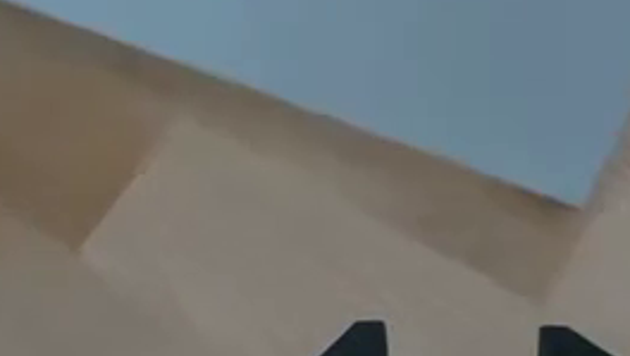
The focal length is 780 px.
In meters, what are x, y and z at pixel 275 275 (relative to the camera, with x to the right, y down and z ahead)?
(-0.009, 0.024, 0.192)

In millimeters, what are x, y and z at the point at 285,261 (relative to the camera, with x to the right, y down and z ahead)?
(-7, 21, 192)

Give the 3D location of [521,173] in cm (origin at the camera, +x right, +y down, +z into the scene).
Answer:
(4.7, -0.1, 17.4)

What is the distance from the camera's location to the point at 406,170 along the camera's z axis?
19.4 cm

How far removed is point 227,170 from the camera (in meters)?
0.209

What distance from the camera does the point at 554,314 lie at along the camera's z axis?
168 millimetres

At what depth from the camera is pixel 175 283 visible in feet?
0.652

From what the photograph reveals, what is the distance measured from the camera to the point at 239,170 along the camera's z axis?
0.208 metres

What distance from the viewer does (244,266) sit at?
195 mm

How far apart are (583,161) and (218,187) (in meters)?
0.094

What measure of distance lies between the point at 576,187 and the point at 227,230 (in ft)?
0.286

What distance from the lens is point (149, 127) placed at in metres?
0.223

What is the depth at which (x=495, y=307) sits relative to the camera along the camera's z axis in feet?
0.566

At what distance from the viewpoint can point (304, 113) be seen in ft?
0.688
